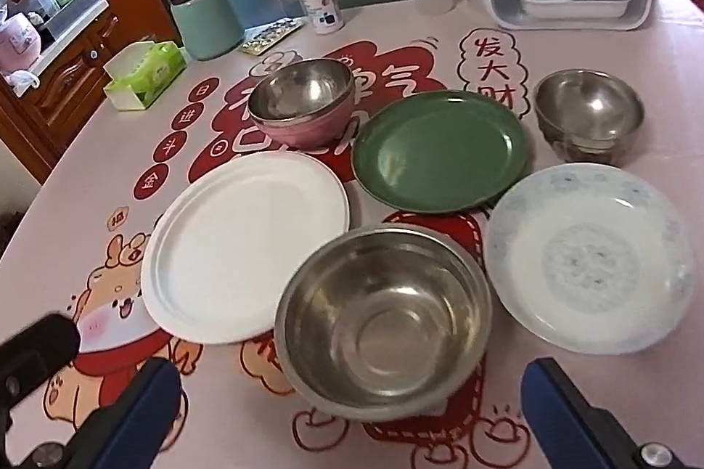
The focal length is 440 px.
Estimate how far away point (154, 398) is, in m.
0.098
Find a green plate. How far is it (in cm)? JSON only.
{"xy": [439, 149], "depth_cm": 44.1}
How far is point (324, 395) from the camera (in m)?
0.284
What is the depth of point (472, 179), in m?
0.407
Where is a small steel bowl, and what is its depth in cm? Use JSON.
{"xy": [588, 114], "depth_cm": 38.2}
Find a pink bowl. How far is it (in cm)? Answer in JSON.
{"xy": [302, 128], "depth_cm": 44.6}
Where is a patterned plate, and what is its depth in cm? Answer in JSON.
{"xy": [592, 255], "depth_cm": 32.6}
